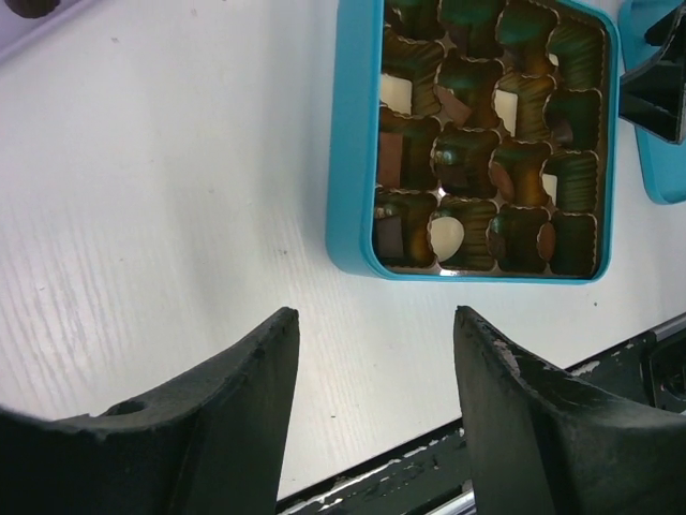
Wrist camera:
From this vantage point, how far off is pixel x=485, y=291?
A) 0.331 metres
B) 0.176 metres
A
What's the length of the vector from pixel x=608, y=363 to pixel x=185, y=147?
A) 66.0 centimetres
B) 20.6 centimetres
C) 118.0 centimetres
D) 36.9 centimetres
D
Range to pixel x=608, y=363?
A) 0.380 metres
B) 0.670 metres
A
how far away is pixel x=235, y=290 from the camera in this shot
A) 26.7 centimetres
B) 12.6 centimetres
A
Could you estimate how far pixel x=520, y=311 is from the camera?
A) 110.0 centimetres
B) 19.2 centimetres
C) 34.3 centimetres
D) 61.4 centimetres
C
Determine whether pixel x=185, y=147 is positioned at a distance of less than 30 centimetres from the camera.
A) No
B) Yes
B
